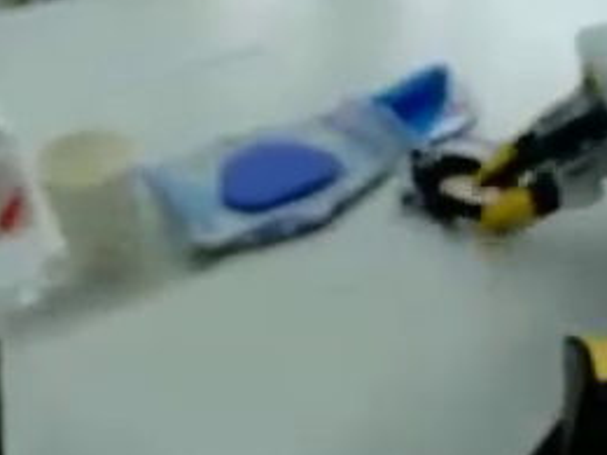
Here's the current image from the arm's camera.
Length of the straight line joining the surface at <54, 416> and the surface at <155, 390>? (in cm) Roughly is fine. 6 cm
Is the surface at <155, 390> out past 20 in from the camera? Nope
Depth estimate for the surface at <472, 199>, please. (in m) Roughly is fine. 0.37 m
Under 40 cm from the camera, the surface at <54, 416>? Yep
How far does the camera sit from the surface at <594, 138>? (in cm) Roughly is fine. 32 cm
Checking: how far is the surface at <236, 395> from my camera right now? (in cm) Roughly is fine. 26 cm
